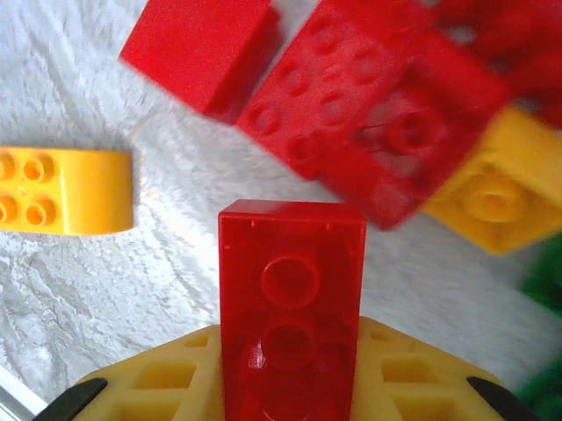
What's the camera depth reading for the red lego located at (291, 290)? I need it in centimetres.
7
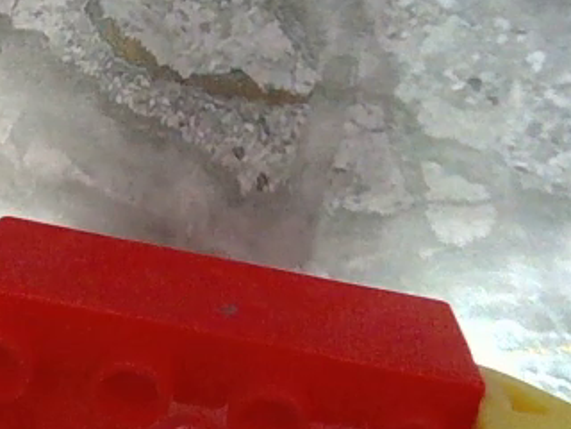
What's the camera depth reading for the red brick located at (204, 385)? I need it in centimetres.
8
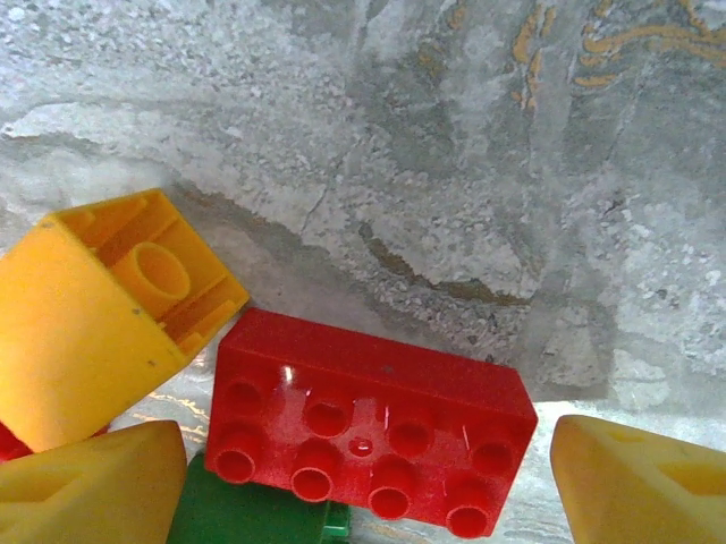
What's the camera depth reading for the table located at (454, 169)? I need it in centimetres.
9
